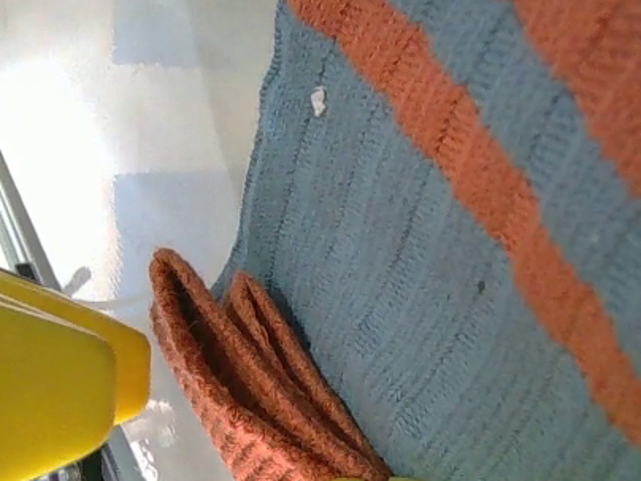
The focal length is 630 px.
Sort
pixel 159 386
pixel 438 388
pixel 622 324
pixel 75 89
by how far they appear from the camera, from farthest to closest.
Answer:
pixel 75 89
pixel 159 386
pixel 438 388
pixel 622 324

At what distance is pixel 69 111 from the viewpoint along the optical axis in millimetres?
284

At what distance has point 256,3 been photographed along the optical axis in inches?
4.85

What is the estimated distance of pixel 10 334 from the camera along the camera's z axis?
0.078 metres

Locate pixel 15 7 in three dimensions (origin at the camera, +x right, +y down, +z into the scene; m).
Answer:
(-0.168, -0.128, 0.368)

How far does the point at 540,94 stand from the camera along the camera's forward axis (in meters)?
0.061

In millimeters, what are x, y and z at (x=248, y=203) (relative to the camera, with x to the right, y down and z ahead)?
(-13, -6, 114)

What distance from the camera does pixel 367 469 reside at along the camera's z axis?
89 mm

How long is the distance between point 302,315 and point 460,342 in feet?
0.123

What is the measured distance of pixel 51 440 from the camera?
81 millimetres

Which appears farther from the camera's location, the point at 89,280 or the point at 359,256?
the point at 89,280

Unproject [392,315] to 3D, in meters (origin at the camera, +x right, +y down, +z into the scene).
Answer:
(0.010, 0.010, 0.083)

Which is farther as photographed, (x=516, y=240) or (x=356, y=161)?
(x=356, y=161)

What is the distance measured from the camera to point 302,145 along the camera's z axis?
97 millimetres

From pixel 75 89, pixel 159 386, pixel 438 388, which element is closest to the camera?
pixel 438 388

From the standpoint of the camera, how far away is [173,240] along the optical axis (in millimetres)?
185

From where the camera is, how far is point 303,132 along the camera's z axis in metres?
0.096

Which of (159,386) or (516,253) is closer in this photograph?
(516,253)

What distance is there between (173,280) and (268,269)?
0.017 meters

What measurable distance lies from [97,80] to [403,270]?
18.7 cm

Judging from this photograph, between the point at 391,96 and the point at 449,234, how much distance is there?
19 millimetres
